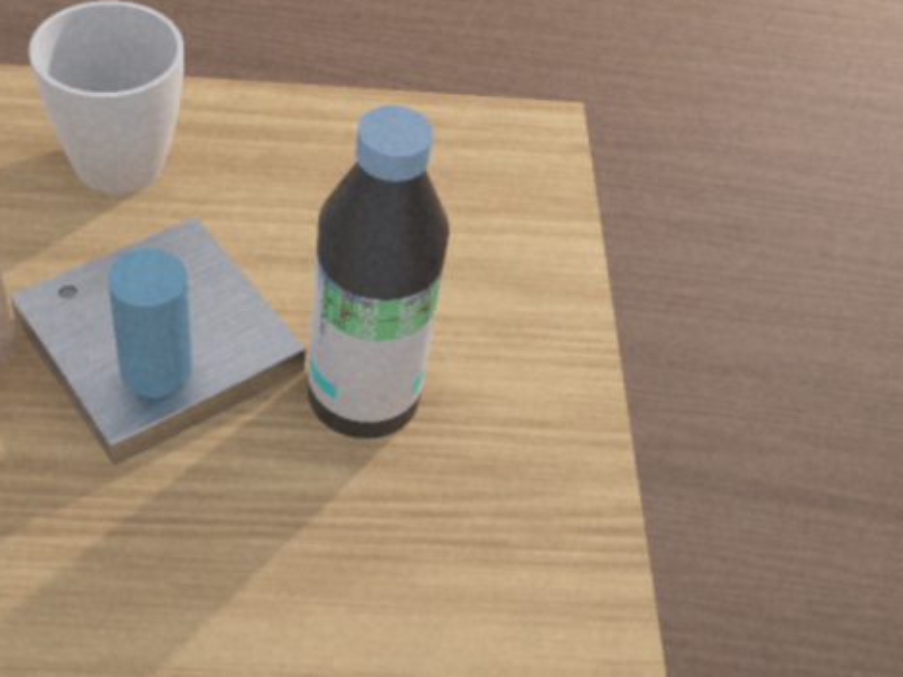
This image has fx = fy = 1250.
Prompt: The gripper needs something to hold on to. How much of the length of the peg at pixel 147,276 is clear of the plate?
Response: approx. 66 millimetres

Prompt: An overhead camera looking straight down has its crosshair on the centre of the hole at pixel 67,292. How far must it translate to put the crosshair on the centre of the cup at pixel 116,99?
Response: approx. 114 millimetres

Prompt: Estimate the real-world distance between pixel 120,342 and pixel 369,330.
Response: approx. 117 millimetres

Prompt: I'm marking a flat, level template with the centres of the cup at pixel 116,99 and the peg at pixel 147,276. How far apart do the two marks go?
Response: approx. 164 millimetres

